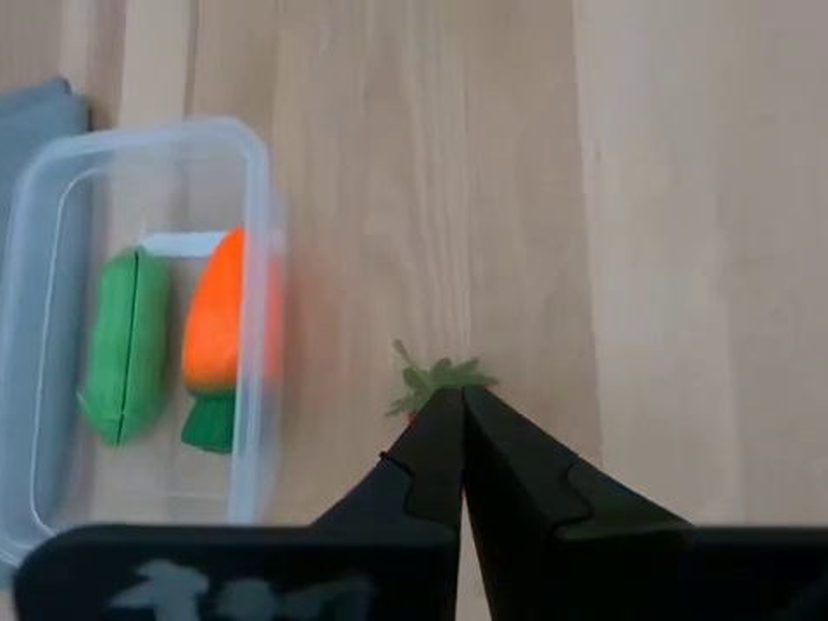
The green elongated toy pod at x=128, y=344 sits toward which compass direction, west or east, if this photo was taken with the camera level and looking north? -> west
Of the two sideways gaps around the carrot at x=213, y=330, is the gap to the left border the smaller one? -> yes
